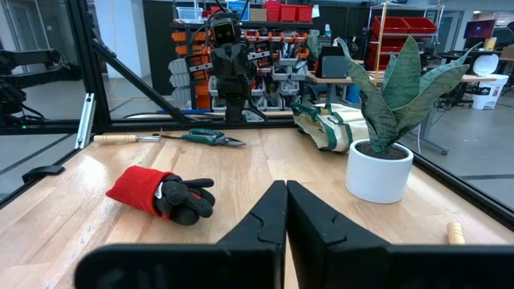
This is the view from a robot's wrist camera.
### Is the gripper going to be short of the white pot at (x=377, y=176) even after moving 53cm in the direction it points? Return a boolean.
false

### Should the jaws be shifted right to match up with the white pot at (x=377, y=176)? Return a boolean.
true

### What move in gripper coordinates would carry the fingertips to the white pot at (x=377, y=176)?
right 17.2cm; down 12.5cm; forward 25.7cm

